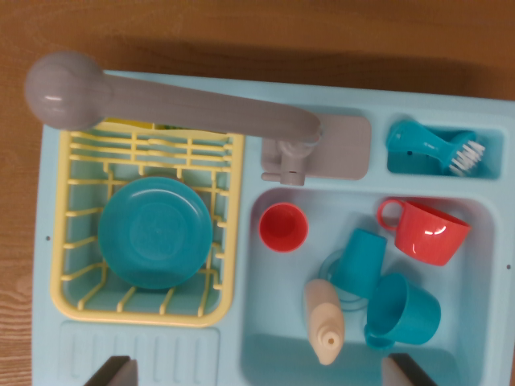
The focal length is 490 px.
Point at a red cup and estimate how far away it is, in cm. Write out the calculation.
Location: (430, 236)
Opposite edges: (377, 212), (457, 248)
Size in the image = sqrt((457 - 377)^2 + (248 - 212)^2) = 88 px
Actual size ≈ 7.3 cm
Distance from the camera = focal length * actual size / size in the image = 490 * 7.3 / 88 = 40.6 cm
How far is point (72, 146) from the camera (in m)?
0.384
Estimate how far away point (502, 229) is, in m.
0.398
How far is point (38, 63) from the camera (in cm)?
20.5
